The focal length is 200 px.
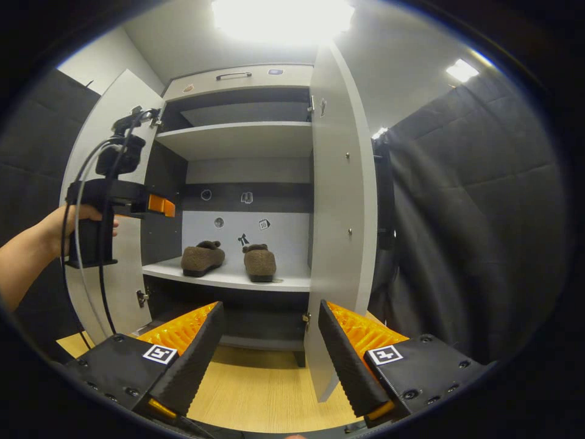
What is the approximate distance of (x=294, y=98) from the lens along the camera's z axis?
1.727 feet

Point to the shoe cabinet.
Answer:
(242, 76)

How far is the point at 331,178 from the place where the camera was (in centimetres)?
30.8

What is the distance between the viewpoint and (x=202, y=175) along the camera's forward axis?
0.707 metres

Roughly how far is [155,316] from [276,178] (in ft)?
2.271

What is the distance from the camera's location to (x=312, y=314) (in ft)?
1.229

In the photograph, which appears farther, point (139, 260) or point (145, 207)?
point (139, 260)

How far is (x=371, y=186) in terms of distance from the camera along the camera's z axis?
189 mm

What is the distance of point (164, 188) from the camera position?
21.95 inches

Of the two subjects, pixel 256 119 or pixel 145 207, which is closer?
pixel 145 207

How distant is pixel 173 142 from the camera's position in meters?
0.506

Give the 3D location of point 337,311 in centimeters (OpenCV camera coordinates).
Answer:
(3.5, 7.8, 13.0)

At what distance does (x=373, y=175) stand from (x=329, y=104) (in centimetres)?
20.2

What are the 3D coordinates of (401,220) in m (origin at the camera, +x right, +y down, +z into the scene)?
(0.695, 0.002, 1.103)

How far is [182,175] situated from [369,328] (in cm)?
80.1

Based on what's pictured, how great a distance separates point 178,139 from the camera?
1.633 ft

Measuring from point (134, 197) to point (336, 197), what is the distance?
11.50 inches

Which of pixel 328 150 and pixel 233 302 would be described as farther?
pixel 233 302
